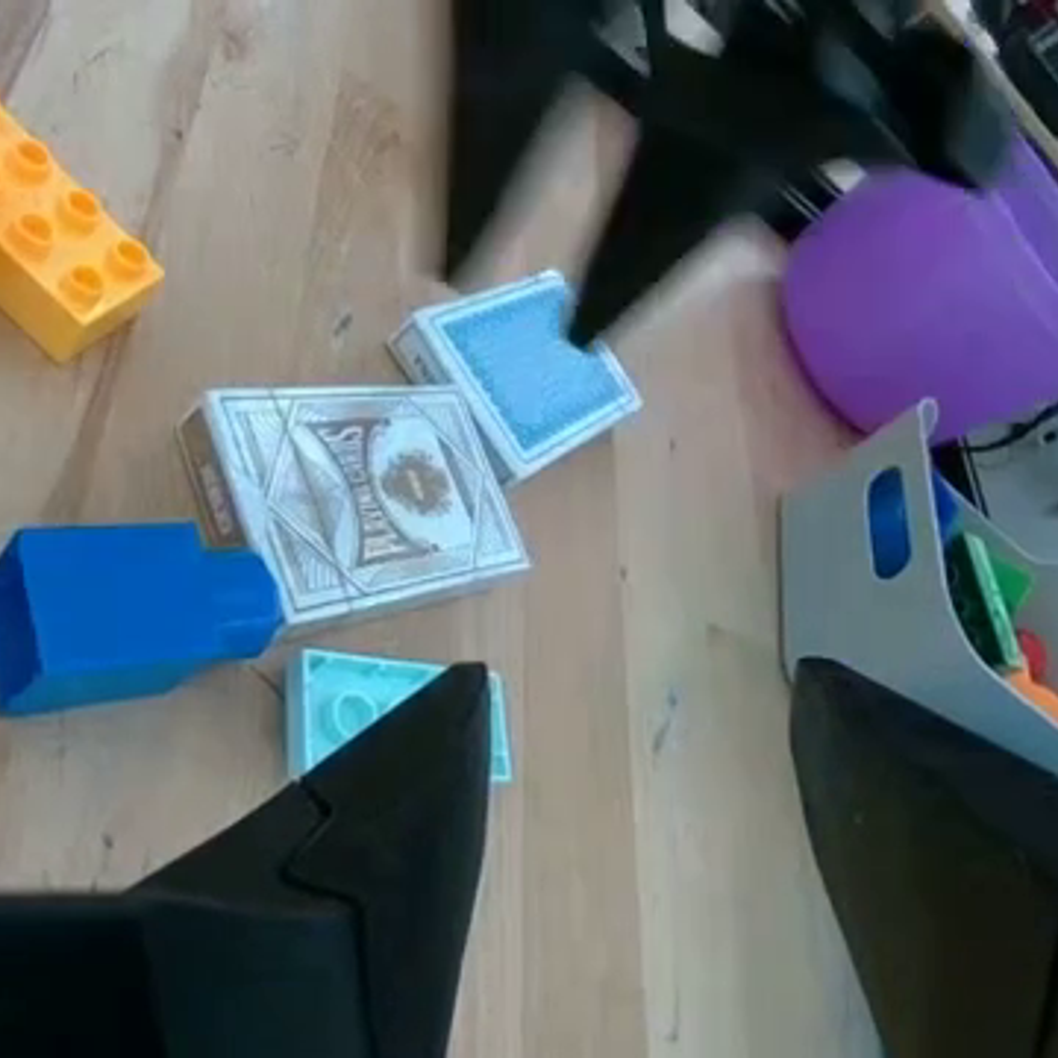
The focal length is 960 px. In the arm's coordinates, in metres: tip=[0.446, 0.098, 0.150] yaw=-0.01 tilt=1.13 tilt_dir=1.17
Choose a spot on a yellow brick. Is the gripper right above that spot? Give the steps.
Yellow brick: at (60, 265)
Where the gripper would land: (167, 935)
Error right in the picture ~ -0.070 m
Error up in the picture ~ 0.138 m
Picture right, in the arm's axes = (cos(yaw), sin(yaw)) = (cos(-0.01), sin(-0.01)) = (1.000, -0.010)
Picture up, in the arm's axes = (-sin(yaw), cos(yaw)) = (0.010, 1.000)
Move = error right * picture right + error up * picture up = -0.070 * (1.000, -0.010) + 0.138 * (0.010, 1.000) = (-0.069, 0.139) m
Goal = tip + move = (0.446, 0.098) + (-0.069, 0.139) = (0.377, 0.237) m
Distance to move = sqrt((-0.069)**2 + 0.139**2) = 0.155 m
Lined up (within 0.02 m)? 0.155 >= 0.02, so no
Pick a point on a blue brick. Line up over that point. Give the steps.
Blue brick: at (119, 606)
Where the gripper would land: (167, 935)
Error right in the picture ~ -0.036 m
Error up in the picture ~ 0.053 m
Picture right, in the arm's axes = (cos(yaw), sin(yaw)) = (cos(-0.01), sin(-0.01)) = (1.000, -0.010)
Picture up, in the arm's axes = (-sin(yaw), cos(yaw)) = (0.010, 1.000)
Move = error right * picture right + error up * picture up = -0.036 * (1.000, -0.010) + 0.053 * (0.010, 1.000) = (-0.035, 0.053) m
Goal = tip + move = (0.446, 0.098) + (-0.035, 0.053) = (0.411, 0.151) m
Distance to move = sqrt((-0.035)**2 + 0.053**2) = 0.064 m
Lined up already (within 0.02 m)? 0.064 >= 0.02, so no
